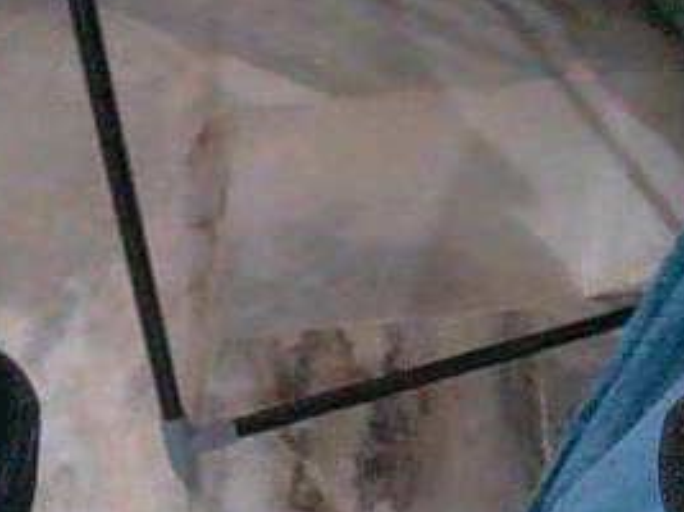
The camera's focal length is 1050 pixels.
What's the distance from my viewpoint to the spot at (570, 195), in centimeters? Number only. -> 105.8
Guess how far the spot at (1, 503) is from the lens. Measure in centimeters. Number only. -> 8.7
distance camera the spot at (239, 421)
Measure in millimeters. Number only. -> 826
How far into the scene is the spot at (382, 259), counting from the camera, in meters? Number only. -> 0.995
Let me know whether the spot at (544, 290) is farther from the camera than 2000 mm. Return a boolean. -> False
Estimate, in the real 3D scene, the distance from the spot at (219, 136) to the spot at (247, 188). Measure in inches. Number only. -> 3.0
